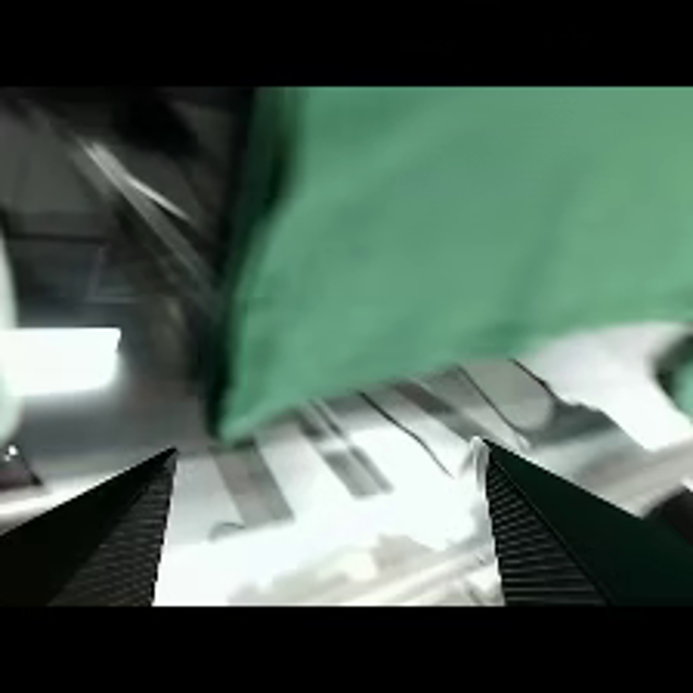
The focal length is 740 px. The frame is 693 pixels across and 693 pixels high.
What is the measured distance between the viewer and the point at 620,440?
1.692 feet

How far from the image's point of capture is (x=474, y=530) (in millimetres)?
464

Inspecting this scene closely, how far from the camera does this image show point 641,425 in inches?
20.60

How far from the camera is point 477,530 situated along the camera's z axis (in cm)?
46.7

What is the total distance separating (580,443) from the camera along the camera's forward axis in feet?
1.548

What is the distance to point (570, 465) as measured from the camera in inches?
19.22

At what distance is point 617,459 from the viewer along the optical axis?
54.4 cm

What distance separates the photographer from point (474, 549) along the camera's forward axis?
481mm
